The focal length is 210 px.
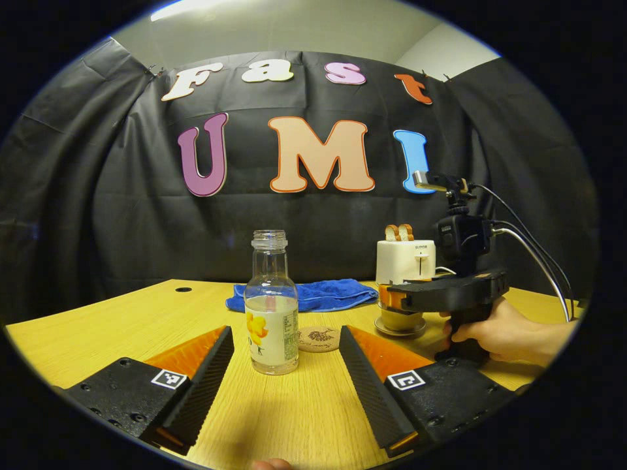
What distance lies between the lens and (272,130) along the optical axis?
0.618 m

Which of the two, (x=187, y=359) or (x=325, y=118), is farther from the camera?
(x=325, y=118)

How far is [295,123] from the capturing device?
621 millimetres

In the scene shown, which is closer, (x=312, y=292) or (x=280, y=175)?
(x=312, y=292)

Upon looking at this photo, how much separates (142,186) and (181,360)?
2.665ft

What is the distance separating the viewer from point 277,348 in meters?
0.191

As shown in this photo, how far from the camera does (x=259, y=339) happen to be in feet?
0.619

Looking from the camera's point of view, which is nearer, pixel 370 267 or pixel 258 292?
pixel 258 292

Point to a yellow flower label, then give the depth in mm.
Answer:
(272, 307), 188 mm

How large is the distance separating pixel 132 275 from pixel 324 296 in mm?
743

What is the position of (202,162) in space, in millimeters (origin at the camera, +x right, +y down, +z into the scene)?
(-368, -282, 594)

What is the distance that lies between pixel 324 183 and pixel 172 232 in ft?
1.819

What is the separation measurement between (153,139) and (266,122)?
18.93 inches

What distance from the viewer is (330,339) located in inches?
11.24

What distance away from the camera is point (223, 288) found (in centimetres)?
57.5

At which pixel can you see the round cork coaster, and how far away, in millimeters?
[319, 339], 286 millimeters

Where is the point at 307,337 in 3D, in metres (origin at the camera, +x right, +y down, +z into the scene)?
(-0.005, 0.181, 0.289)

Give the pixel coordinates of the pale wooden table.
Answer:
(119, 326)

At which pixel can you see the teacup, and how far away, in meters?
(397, 320), 0.278 meters

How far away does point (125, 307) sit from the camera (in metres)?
0.320

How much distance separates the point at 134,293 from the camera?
438 millimetres
